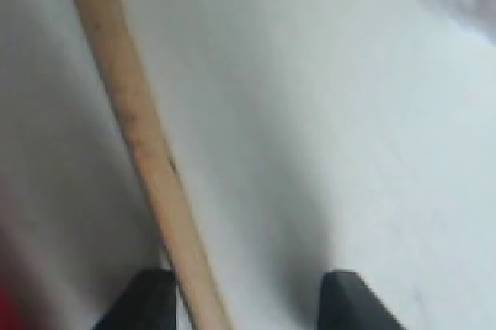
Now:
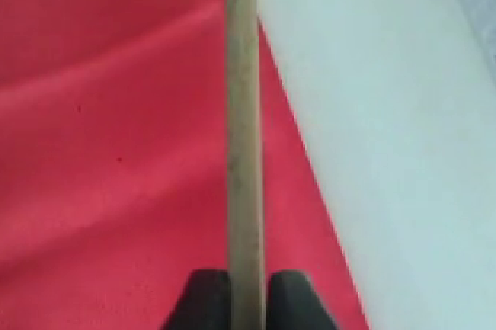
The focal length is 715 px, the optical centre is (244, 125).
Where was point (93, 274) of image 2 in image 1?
out of view
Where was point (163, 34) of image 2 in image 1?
out of view
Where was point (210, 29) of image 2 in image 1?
out of view
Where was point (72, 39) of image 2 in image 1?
out of view
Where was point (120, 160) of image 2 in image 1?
out of view
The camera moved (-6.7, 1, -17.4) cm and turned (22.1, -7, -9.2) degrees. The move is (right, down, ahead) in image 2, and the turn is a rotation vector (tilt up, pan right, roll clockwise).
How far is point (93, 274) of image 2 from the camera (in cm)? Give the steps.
In image 1: out of view, so can't triangulate
Estimated depth: about 27.3 cm
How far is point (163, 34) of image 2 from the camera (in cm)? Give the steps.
In image 1: out of view, so can't triangulate
Estimated depth: about 28.5 cm
